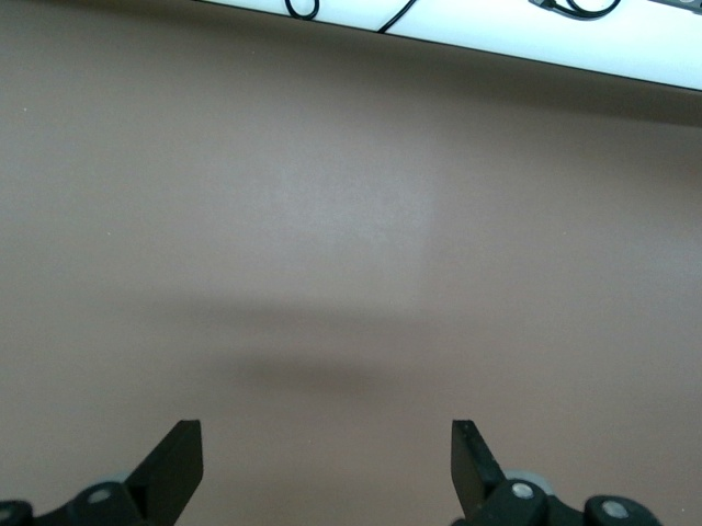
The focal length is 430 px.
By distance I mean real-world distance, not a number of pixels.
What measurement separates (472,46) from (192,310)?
0.484 m

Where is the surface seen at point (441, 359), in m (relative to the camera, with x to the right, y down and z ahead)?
(0.113, 0.120, 0.551)

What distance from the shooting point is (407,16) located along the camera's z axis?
526 millimetres

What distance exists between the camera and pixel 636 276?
0.573 m

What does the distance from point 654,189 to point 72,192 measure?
74.4cm

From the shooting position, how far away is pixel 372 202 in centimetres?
53.4

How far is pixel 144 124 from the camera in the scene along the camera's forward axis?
50.5 centimetres

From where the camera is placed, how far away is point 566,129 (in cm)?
55.5

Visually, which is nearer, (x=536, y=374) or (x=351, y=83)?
(x=351, y=83)

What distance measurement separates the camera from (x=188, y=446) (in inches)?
5.45

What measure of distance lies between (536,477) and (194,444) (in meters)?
0.564

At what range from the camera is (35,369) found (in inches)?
19.92

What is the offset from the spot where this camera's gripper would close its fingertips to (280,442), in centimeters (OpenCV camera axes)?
(-8.3, 15.9, 37.2)

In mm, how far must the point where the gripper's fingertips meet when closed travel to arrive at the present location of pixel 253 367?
388

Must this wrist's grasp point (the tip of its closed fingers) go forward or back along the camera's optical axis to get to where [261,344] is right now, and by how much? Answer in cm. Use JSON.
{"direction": "forward", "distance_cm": 36.5}

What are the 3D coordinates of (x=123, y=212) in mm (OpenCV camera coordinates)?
(-277, -67, 507)

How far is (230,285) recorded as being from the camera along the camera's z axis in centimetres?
52.3

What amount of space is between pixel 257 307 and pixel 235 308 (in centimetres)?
2.7

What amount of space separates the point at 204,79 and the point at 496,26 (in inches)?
14.64

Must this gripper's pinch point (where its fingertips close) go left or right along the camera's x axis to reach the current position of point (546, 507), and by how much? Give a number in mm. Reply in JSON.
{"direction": "right", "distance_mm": 55}

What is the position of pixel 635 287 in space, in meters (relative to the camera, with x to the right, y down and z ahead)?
(0.382, 0.027, 0.573)

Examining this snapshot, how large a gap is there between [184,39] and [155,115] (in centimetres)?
9.7

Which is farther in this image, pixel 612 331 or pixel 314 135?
pixel 612 331

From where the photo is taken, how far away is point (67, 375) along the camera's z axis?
51.0 cm
